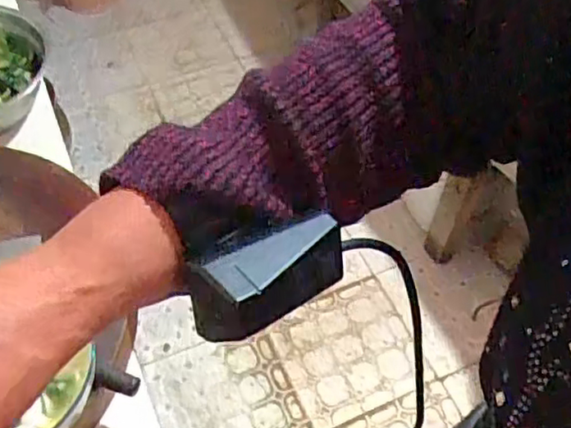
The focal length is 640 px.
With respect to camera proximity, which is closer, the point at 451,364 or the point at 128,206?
the point at 128,206

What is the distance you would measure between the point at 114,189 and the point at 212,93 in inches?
70.17

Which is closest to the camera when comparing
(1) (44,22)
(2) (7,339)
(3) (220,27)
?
(2) (7,339)

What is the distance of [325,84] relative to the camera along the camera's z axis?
0.29 metres

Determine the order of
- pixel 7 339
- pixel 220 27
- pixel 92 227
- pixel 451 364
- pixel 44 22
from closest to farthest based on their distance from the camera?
pixel 7 339
pixel 92 227
pixel 451 364
pixel 220 27
pixel 44 22

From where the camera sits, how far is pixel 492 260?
1509 mm

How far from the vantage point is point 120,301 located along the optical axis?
248mm

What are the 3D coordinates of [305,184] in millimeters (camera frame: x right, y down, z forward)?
(9, -13, 282)

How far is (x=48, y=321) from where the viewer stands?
22.9cm

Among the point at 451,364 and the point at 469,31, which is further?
the point at 451,364

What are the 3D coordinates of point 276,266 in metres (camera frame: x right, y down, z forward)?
(-0.003, 0.020, 0.250)

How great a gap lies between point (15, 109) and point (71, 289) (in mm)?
580

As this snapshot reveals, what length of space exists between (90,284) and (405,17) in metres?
0.19

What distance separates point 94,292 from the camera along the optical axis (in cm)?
23.9

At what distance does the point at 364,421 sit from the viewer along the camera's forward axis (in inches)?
52.16

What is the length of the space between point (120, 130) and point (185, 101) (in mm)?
225

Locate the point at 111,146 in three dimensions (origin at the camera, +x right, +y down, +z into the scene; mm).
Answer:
(-492, -191, 1835)

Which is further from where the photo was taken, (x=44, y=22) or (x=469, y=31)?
(x=44, y=22)

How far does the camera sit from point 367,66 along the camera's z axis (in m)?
0.30

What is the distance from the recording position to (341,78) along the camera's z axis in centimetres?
29.7

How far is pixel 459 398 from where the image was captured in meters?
1.36

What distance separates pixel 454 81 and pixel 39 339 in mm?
210
